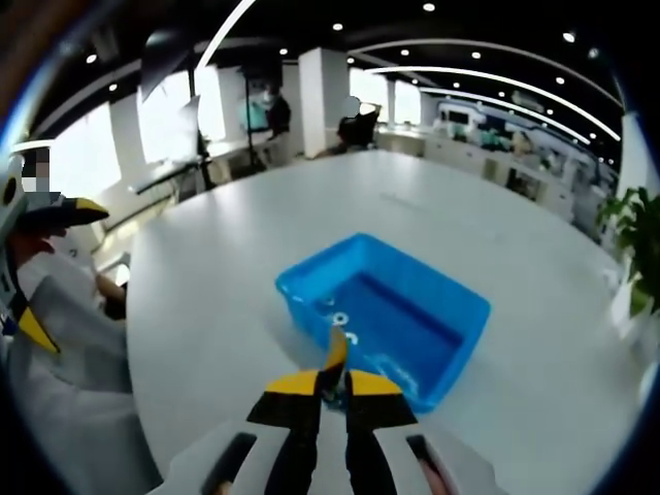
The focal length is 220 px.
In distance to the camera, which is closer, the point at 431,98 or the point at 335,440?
the point at 335,440

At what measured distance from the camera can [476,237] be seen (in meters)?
0.353

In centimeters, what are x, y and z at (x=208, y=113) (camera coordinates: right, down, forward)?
(-221.6, -265.0, 277.7)

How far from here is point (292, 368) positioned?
181mm

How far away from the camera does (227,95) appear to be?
276.0cm

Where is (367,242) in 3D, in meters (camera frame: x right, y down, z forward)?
(0.040, -0.022, 0.251)

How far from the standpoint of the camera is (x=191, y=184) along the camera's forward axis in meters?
1.741

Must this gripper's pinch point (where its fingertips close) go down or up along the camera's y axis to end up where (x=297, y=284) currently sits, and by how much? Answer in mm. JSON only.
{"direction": "up", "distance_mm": 40}

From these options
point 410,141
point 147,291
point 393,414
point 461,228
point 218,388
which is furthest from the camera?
point 410,141

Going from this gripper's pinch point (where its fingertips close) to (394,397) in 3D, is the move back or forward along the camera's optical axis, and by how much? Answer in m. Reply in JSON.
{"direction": "back", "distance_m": 0.053}

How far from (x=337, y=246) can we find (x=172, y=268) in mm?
287

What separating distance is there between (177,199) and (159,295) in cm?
211.3

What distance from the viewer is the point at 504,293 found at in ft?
0.784

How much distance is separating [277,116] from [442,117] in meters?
4.016

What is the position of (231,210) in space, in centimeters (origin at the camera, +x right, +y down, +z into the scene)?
(-23.9, -12.1, 46.9)

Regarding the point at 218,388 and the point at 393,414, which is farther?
the point at 218,388

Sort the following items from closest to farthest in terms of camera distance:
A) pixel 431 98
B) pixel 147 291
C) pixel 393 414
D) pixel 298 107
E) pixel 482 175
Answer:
pixel 393 414 → pixel 147 291 → pixel 482 175 → pixel 298 107 → pixel 431 98

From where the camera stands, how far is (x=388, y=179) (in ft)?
1.990

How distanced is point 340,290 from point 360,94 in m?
5.311

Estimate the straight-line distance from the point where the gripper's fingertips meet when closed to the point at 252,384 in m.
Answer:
0.099

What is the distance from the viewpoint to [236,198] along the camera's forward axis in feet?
1.759

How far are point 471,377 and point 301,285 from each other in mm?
198

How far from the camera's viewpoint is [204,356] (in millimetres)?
184

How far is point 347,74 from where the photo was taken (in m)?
2.909

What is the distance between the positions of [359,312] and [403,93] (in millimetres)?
6296

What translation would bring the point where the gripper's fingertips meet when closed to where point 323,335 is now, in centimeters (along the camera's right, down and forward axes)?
(-1.2, 0.0, 5.2)

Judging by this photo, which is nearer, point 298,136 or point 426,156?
point 426,156
